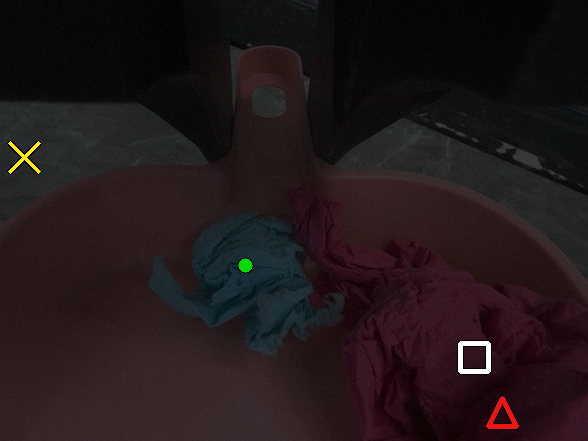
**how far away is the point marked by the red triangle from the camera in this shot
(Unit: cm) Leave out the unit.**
7.6

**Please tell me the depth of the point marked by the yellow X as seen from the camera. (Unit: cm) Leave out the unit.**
25.4

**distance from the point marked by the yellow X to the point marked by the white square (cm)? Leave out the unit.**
28.6

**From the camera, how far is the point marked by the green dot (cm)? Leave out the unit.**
10.6

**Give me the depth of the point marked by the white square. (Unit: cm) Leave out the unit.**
8.6

